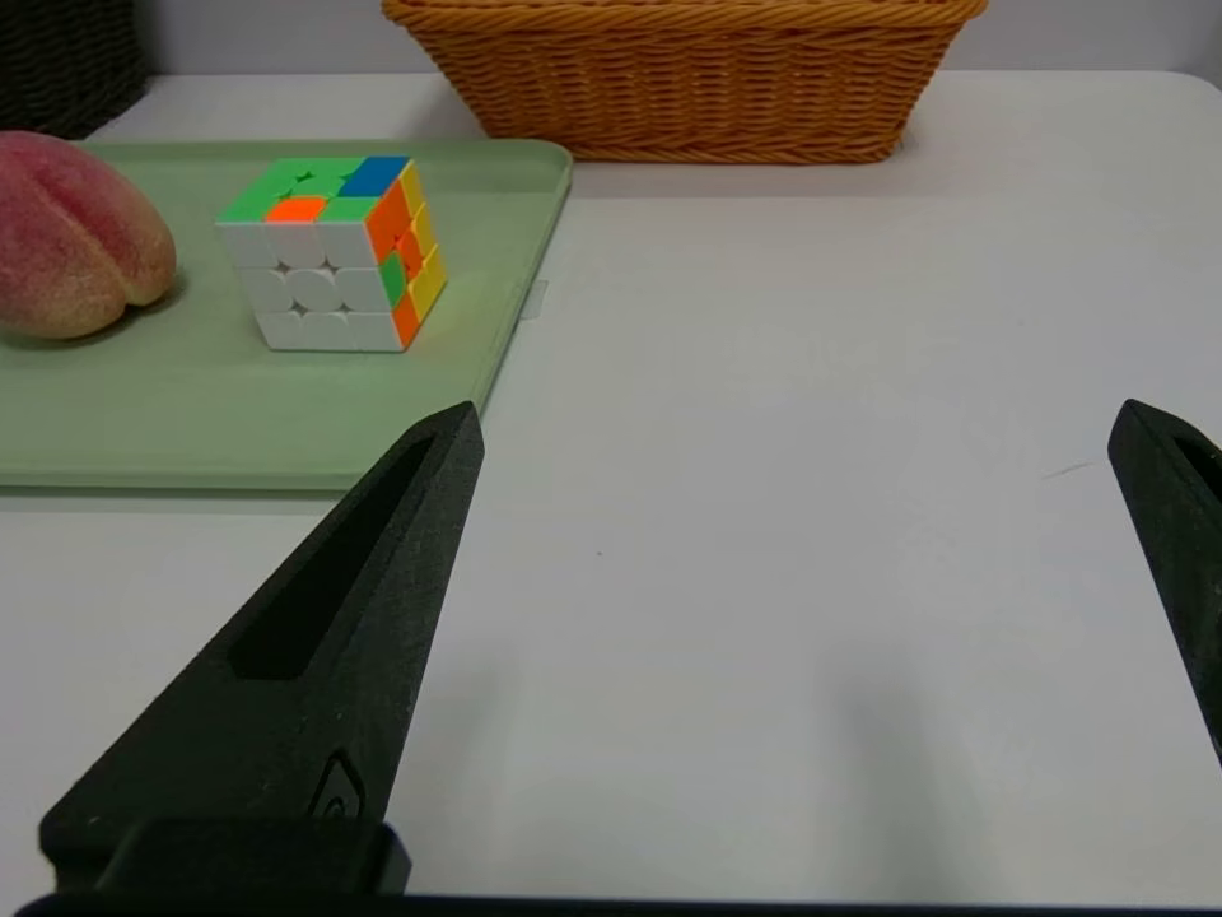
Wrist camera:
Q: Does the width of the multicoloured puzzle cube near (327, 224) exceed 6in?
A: No
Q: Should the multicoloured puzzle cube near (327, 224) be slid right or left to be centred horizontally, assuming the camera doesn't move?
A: right
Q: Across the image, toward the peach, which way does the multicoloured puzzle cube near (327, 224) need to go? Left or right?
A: left
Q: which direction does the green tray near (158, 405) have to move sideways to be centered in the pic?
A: right
